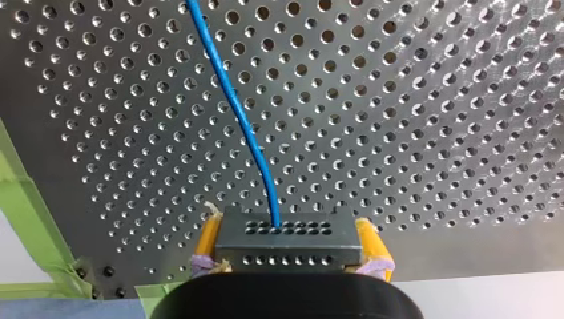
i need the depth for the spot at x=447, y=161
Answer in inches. 12.1
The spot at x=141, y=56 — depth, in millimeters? 274
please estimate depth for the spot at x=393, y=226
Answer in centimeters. 34.3
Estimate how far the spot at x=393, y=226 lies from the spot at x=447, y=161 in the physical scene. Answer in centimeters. 7.3
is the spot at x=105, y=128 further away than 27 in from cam No
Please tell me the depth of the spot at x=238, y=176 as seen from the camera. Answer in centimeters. 32.7
